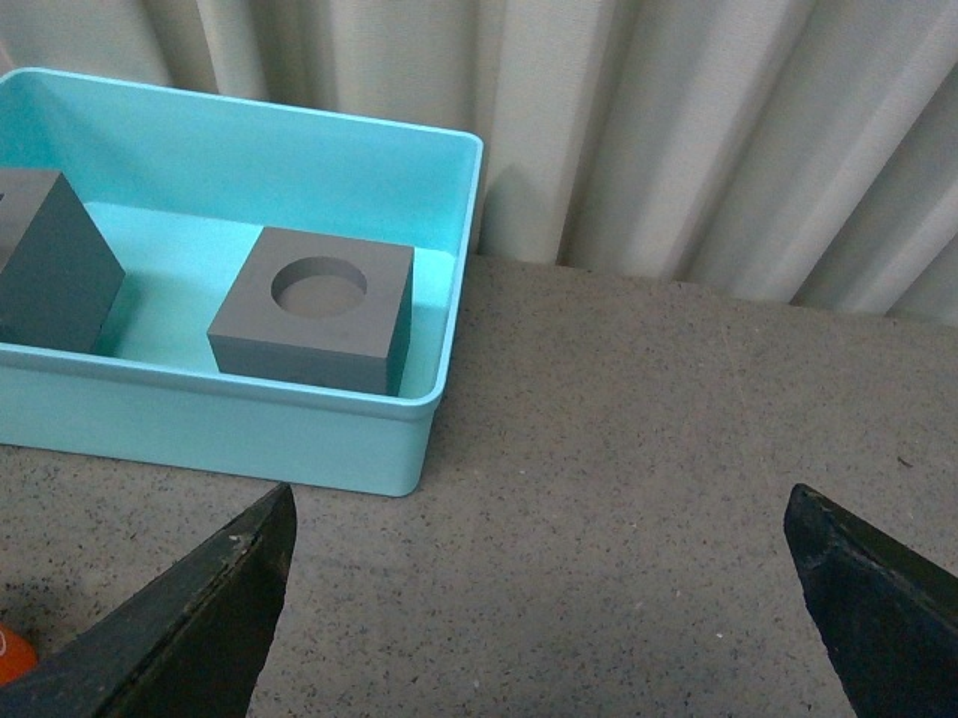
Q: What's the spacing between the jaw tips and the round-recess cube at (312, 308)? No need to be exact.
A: About 25 centimetres
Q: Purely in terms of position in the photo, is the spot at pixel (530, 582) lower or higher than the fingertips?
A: Lower
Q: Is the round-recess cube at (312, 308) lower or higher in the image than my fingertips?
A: Higher
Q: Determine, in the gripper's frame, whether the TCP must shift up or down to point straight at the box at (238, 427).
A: Down
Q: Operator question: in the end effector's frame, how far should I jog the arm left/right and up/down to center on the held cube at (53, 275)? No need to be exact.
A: 24 centimetres left, 5 centimetres down
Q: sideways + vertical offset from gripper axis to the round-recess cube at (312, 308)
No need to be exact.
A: 10 centimetres left, 7 centimetres down
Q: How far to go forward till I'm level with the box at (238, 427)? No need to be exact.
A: About 15 centimetres
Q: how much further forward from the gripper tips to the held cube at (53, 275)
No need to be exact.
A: About 22 centimetres
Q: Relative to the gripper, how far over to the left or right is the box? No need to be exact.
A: 12 centimetres left
